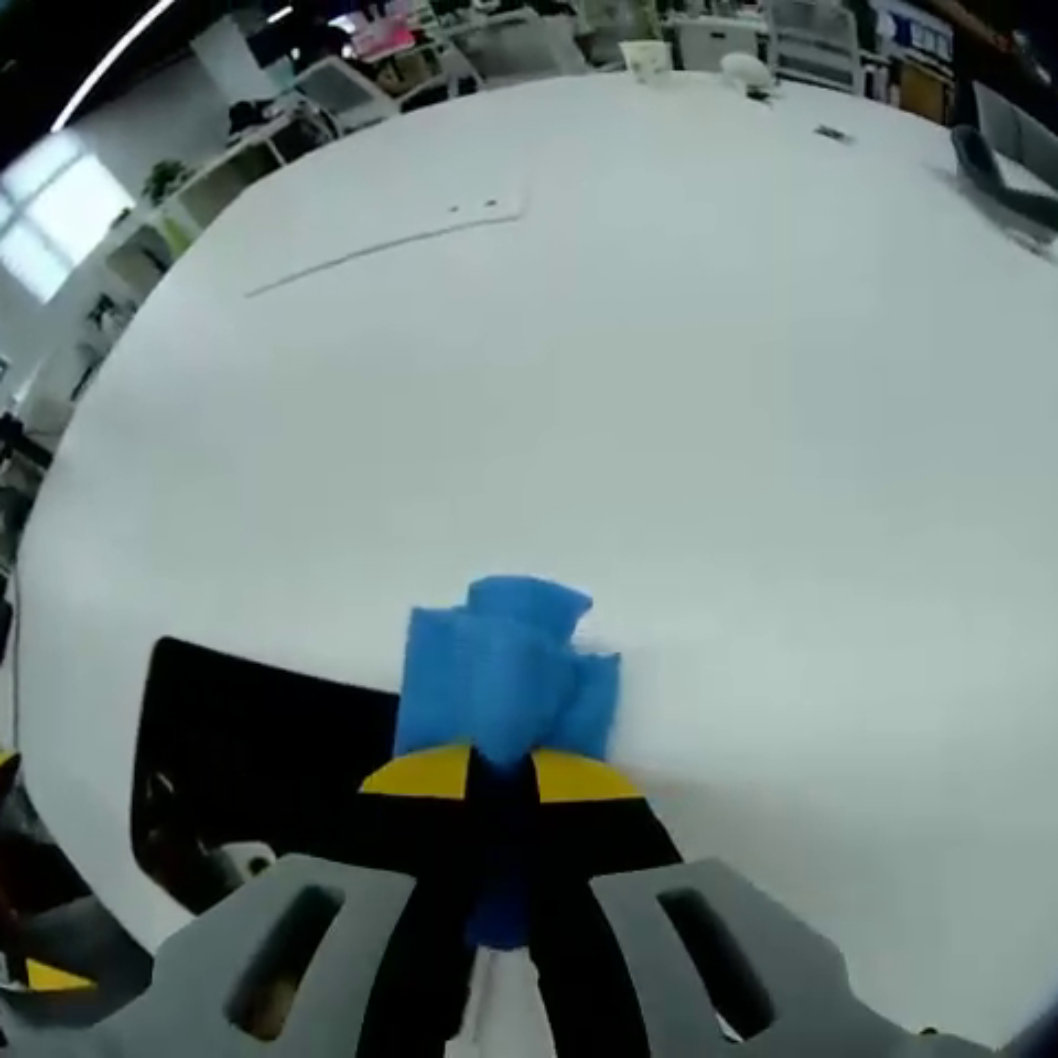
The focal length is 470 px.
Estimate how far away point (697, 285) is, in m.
0.22
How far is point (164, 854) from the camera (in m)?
0.18
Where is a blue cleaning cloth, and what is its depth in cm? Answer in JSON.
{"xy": [499, 682], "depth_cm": 10.6}
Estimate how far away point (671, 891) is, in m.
0.05
